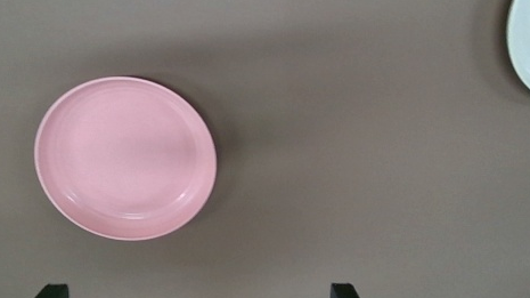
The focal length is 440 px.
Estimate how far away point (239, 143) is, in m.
0.509
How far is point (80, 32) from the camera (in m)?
0.458
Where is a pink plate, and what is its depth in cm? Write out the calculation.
Position in the image: (125, 152)
Edges: (35, 158), (214, 158)
Span in pixels = 214 − 35 = 179 px
Real span ≈ 19.6 cm
Depth = focal length × real span ÷ span in pixels = 440 × 19.6 ÷ 179 = 48.2 cm
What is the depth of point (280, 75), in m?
0.484
